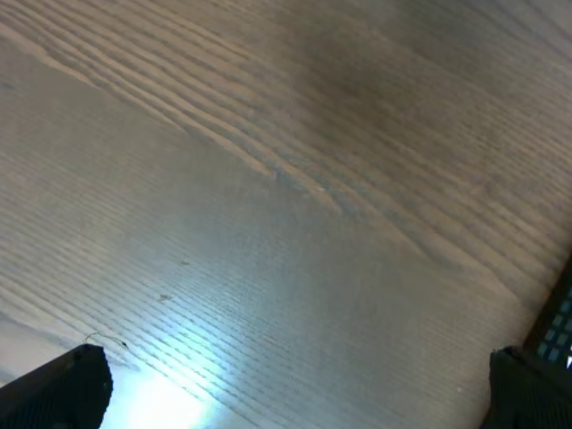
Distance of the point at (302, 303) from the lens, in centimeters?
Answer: 33.4 centimeters.
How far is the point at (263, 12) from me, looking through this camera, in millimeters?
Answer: 338 millimeters.
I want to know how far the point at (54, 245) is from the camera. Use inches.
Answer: 13.1 inches.
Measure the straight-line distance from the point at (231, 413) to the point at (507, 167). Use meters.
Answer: 0.293 meters.
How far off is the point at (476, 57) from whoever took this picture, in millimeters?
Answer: 339 millimeters.
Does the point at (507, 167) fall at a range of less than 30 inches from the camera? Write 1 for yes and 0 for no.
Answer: 1
